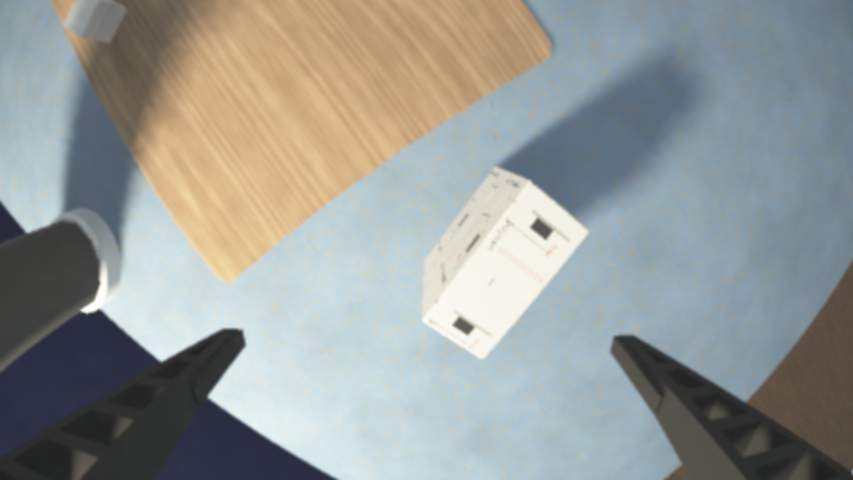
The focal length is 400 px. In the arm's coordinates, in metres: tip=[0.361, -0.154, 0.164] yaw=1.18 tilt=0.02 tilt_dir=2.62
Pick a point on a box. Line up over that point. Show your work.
Box: pixel (495, 259)
Where the gripper would land: (429, 213)
Gap right in the picture ≈ 0.028 m
Gap up in the picture ≈ -0.002 m
Picture right, in the arm's axes = (cos(yaw), sin(yaw)) = (cos(1.18), sin(1.18)) = (0.381, 0.925)
Picture up, in the arm's axes = (-sin(yaw), cos(yaw)) = (-0.925, 0.381)
Move = gap right × picture right + gap up × picture up = 0.028 × (0.381, 0.925) + (-0.002) × (-0.925, 0.381) = (0.013, 0.025) m
Target = tip + move = (0.361, -0.154) + (0.013, 0.025) = (0.374, -0.129) m
Length of the move = √(0.013² + 0.025²) = 0.028 m
Already lined up (within 0.02 m)? 0.028 ≥ 0.02, so no
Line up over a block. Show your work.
Block: pixel (94, 17)
Where the gripper would land: (429, 213)
Gap right in the picture ≈ -0.246 m
Gap up in the picture ≈ 0.166 m
Picture right, in the arm's axes = (cos(yaw), sin(yaw)) = (cos(1.18), sin(1.18)) = (0.381, 0.925)
Picture up, in the arm's axes = (-sin(yaw), cos(yaw)) = (-0.925, 0.381)
Move = gap right × picture right + gap up × picture up = -0.246 × (0.381, 0.925) + 0.166 × (-0.925, 0.381) = (-0.247, -0.164) m
Target = tip + move = (0.361, -0.154) + (-0.247, -0.164) = (0.114, -0.318) m
Length of the move = √((-0.247)² + (-0.164)²) = 0.296 m
Already lined up (within 0.02 m)? 0.296 ≥ 0.02, so no
